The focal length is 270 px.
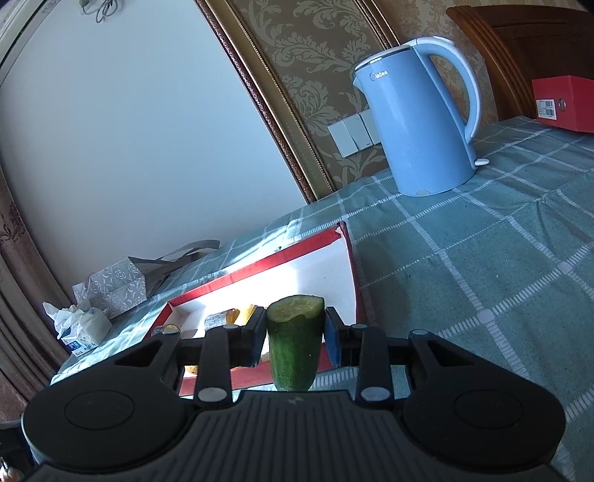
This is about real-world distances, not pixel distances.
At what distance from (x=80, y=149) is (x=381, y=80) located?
3.318ft

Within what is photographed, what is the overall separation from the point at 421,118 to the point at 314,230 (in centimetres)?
26.1

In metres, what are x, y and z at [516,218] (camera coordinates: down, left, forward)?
(-0.029, -0.235, 0.224)

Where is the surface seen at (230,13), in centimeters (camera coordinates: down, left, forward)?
(-60.0, 16.5, 51.4)

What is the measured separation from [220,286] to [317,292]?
0.554 feet

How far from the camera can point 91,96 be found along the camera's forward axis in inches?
26.41

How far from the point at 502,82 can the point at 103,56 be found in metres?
1.23

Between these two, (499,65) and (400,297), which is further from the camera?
(499,65)

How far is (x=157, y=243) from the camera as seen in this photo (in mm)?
858

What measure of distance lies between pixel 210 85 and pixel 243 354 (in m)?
0.76

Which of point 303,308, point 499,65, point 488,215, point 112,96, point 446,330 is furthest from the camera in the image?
point 112,96

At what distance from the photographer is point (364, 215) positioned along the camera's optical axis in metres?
0.43

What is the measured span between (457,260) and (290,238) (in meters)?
0.32

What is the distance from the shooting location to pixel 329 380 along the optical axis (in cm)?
19.7

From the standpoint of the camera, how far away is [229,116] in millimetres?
675

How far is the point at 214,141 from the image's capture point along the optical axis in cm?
70.6

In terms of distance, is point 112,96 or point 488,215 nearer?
point 488,215

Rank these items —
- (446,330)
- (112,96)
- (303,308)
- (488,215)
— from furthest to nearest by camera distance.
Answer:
(112,96) → (488,215) → (446,330) → (303,308)

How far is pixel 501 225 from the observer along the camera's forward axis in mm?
235

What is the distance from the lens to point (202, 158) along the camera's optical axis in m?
0.73

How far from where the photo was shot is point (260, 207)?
769mm

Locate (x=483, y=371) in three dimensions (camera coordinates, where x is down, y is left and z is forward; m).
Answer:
(0.034, -0.051, 0.056)
